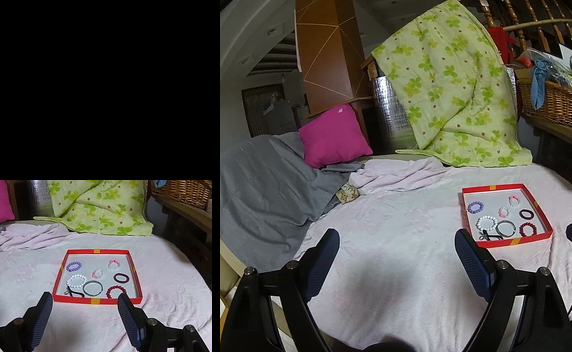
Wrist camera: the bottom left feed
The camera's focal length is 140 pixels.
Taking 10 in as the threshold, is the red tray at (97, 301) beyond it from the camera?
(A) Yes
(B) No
A
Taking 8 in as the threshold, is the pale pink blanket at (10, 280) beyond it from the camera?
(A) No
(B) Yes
B
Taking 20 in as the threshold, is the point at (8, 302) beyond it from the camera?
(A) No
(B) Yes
A
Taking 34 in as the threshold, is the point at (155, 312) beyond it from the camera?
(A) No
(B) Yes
A
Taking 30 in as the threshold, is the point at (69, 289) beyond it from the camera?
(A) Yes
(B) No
B
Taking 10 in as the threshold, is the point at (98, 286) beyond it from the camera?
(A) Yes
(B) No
A
